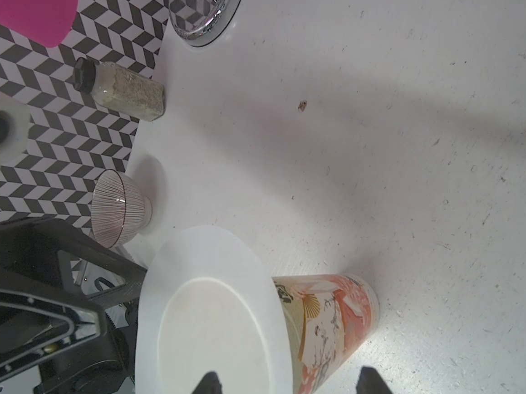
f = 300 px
Input: How far is the spot seen at (212, 345) from the end of the gripper fingers? Give it in centimeters. Return JSON.
Output: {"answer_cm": 5.3}
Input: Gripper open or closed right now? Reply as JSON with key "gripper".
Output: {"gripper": "open"}
Input: how much to move the arm left or right and up or down so it lines up with the black-capped jar seen at (121, 89)
Give it in centimeters. Return JSON. Count right and up as positive.
Output: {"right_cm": -20.1, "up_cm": 4.5}
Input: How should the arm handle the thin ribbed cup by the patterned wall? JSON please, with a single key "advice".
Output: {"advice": "Grip it gently with low force and keep it upright, since it looks breakable."}
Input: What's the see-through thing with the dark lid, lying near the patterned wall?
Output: a small jar
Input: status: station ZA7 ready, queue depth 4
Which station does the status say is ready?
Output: ZA7
Input: How far is it, along the gripper's heading, from the fingertips to the black-capped jar seen at (121, 89)? Give it in centimeters. Return JSON.
Output: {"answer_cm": 37.9}
